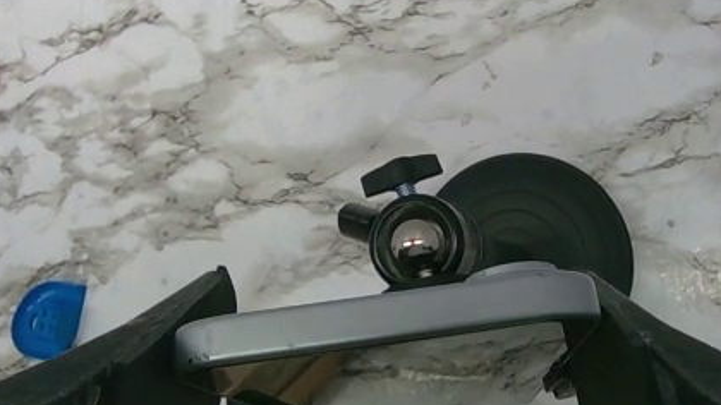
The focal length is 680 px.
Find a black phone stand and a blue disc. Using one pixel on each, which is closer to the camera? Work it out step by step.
Black phone stand: pixel (534, 217), depth ~ 33.8 cm
Blue disc: pixel (45, 316), depth ~ 41.6 cm
Comparison: 33.8 < 41.6
Closer to the camera: black phone stand
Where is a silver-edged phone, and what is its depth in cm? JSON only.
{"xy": [371, 330], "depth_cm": 11.4}
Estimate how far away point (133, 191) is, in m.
0.431
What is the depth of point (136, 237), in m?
0.425
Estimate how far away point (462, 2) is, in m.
0.382
